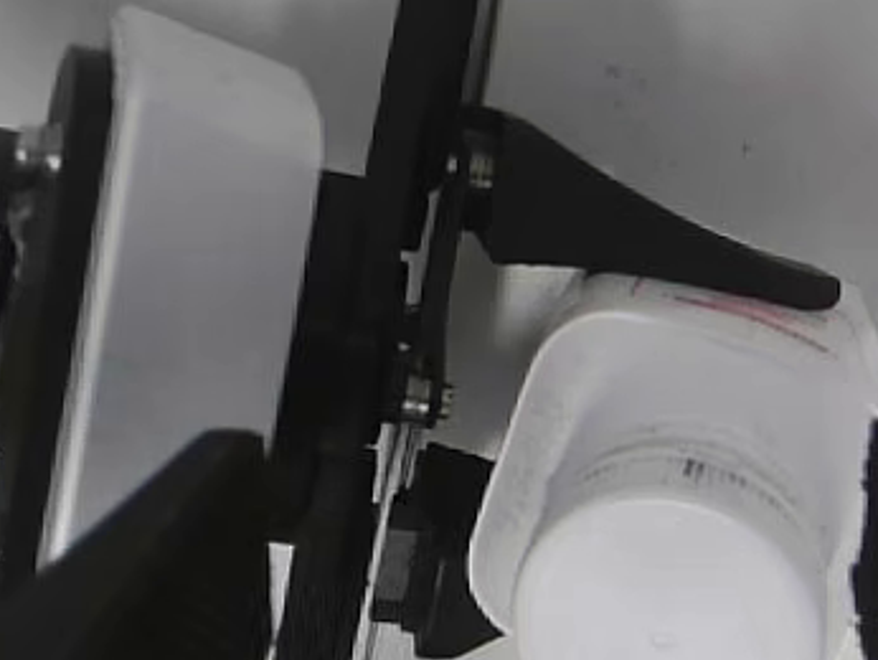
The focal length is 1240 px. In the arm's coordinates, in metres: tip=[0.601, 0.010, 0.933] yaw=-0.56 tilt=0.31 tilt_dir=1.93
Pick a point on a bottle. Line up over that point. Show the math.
Bottle: at (714, 392)
Going straight down, the gripper lands at: (660, 339)
Error right in the image ≈ 0.008 m
Error up in the image ≈ -0.006 m
Image right, in the arm's axes = (cos(yaw), sin(yaw)) = (cos(-0.56), sin(-0.56)) = (0.847, -0.531)
Image up, in the arm's axes = (-sin(yaw), cos(yaw)) = (0.531, 0.847)
Move = error right × image right + error up × image up = 0.008 × (0.847, -0.531) + (-0.006) × (0.531, 0.847) = (0.004, -0.009) m
Target = tip + move = (0.601, 0.010) + (0.004, -0.009) = (0.605, 0.001) m
Length of the move = √(0.004² + (-0.009)²) = 0.010 m
Lined up to begin with (within 0.02 m)? 0.010 < 0.02, so yes
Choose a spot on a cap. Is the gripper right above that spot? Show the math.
Cap: at (671, 625)
Going straight down, the gripper lands at: (660, 339)
Error right in the image ≈ 0.007 m
Error up in the image ≈ -0.025 m
Image right, in the arm's axes = (cos(yaw), sin(yaw)) = (cos(-0.56), sin(-0.56)) = (0.847, -0.531)
Image up, in the arm's axes = (-sin(yaw), cos(yaw)) = (0.531, 0.847)
Move = error right × image right + error up × image up = 0.007 × (0.847, -0.531) + (-0.025) × (0.531, 0.847) = (-0.007, -0.025) m
Target = tip + move = (0.601, 0.010) + (-0.007, -0.025) = (0.594, -0.015) m
Length of the move = √((-0.007)² + (-0.025)²) = 0.026 m
Lined up (within 0.02 m)? 0.026 ≥ 0.02, so no
